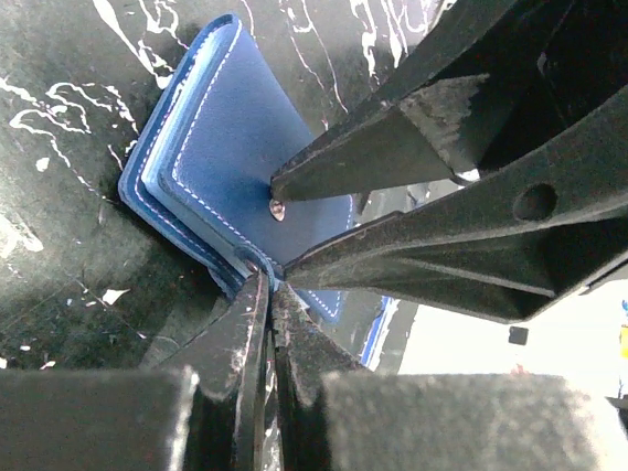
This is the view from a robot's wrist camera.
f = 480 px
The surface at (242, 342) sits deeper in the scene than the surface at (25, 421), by 0.06 m.
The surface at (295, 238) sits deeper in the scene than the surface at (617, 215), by 0.07 m.
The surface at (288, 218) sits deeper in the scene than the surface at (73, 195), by 0.05 m.
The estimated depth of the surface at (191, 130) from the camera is 0.14 m.
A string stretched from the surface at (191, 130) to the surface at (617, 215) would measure 0.11 m.
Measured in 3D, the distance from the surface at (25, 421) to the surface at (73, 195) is 0.11 m.
